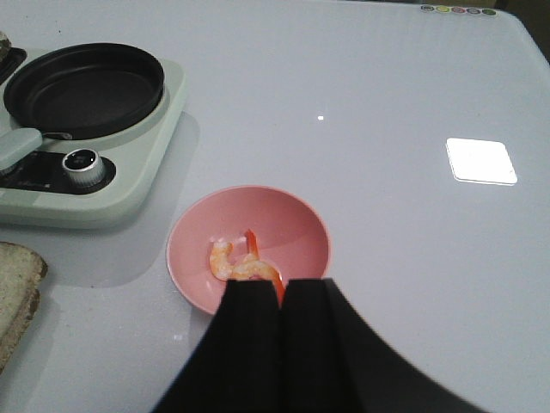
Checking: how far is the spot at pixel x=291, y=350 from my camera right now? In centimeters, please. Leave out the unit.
8.3
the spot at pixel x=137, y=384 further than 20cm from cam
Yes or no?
yes
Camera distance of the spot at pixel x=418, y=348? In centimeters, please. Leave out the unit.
35.7
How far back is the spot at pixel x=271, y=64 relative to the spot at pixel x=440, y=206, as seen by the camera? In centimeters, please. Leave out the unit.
19.6
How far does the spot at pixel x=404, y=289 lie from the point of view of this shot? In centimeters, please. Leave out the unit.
39.3
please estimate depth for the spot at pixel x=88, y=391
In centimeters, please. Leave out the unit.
32.7
